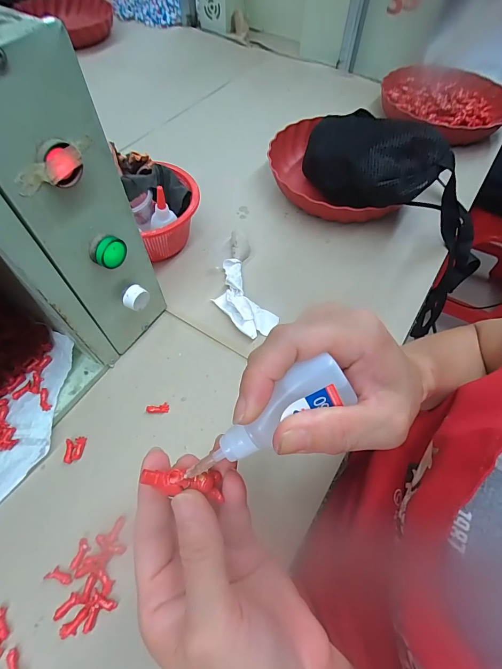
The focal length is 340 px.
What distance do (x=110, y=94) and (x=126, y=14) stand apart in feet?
0.738

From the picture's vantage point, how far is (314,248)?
49.1cm

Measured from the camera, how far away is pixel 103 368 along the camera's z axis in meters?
0.383

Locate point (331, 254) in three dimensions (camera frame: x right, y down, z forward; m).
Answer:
(0.116, -0.116, 0.488)

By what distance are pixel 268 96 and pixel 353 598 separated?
0.901 metres

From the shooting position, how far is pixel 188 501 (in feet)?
0.533

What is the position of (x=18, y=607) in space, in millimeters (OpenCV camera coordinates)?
(-191, 226, 279)

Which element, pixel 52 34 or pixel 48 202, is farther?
pixel 48 202

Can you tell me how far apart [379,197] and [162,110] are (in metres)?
0.786

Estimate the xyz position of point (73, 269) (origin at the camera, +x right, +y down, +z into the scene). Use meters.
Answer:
(-0.149, -0.055, 0.284)

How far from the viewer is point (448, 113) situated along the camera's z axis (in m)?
0.627

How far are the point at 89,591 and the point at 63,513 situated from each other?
0.237 feet

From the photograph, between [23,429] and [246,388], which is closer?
[246,388]

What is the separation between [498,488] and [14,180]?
13.39 inches

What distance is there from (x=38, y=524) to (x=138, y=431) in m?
0.115

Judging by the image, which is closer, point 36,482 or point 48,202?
point 48,202

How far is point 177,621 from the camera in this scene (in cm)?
15.3

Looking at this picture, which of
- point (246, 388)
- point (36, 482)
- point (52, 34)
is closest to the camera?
point (246, 388)

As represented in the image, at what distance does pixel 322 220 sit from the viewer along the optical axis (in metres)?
0.518

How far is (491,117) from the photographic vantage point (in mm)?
639

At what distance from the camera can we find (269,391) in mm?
145

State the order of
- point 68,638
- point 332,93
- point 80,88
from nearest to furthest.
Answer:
point 80,88 → point 68,638 → point 332,93

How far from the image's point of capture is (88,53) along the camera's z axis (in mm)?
825
